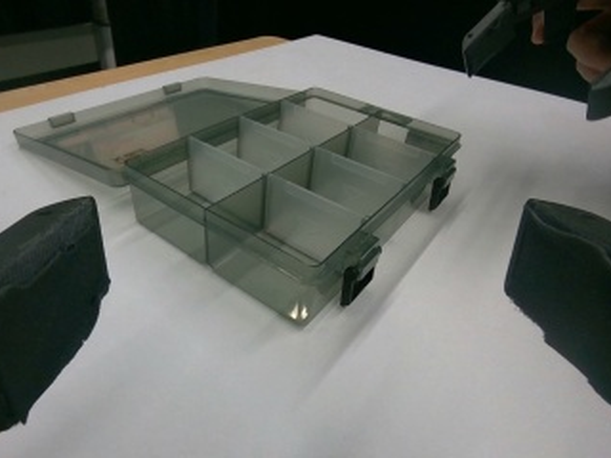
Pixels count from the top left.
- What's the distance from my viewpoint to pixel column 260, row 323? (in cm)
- Roughly 20.0cm.
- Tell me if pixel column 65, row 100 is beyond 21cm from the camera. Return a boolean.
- True
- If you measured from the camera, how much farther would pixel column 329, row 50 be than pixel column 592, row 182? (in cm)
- About 24.3cm.
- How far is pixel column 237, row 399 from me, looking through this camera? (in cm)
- 16.7cm or so.
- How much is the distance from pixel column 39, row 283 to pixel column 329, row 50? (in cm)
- roughly 61.6cm
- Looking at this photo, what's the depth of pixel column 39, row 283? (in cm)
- About 6.3cm from the camera.
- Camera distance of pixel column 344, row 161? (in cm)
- Roughly 25.7cm from the viewpoint.
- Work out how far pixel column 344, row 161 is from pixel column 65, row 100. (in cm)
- approx 28.8cm
